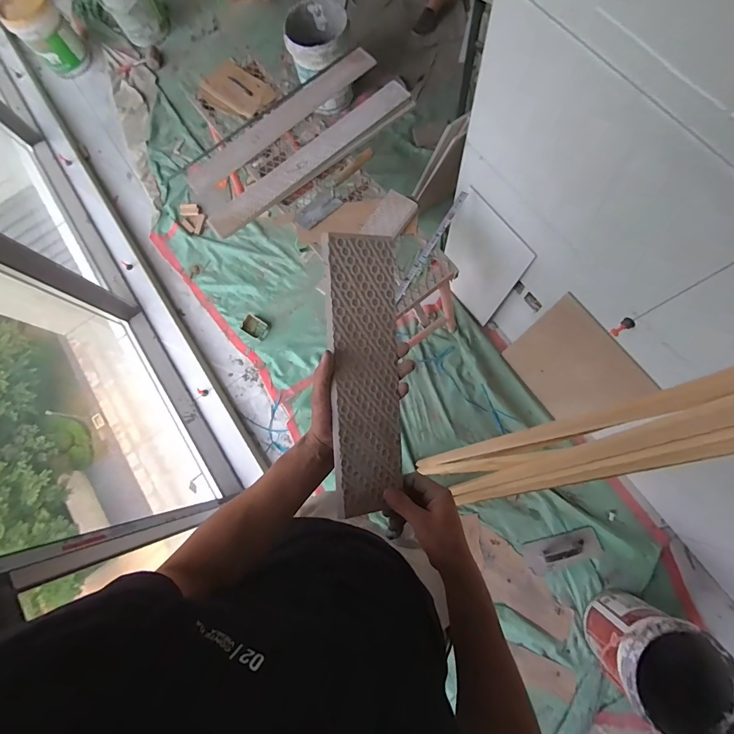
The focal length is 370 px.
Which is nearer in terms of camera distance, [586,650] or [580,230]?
[580,230]

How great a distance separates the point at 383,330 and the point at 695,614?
1848mm

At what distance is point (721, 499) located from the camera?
163.7 cm

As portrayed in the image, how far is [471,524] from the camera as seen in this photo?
5.205 ft

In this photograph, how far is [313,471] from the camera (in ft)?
1.736

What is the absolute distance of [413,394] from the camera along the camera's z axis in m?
1.694

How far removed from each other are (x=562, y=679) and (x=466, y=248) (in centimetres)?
173.9

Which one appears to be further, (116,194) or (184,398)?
(116,194)

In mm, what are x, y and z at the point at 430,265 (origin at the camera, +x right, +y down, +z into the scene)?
(198, -317, 1156)

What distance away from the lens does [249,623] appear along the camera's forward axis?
47.4 centimetres

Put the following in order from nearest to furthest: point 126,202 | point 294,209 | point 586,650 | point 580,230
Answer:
point 580,230
point 294,209
point 586,650
point 126,202

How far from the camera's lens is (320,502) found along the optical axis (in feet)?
2.620

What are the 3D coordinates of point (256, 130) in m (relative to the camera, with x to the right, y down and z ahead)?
(-0.411, -0.877, 1.382)

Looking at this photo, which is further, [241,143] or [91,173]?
[91,173]

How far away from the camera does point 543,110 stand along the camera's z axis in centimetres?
92.7

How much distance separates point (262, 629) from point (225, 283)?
1.781 m

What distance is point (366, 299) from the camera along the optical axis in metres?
0.525

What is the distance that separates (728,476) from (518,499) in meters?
0.927

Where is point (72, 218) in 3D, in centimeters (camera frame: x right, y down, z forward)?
(-161.7, -81.7, 204.1)

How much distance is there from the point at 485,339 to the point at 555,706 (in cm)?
144.8

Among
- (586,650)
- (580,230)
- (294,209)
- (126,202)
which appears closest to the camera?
(580,230)

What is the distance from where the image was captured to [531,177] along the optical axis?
1061mm

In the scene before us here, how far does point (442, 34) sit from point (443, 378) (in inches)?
82.47
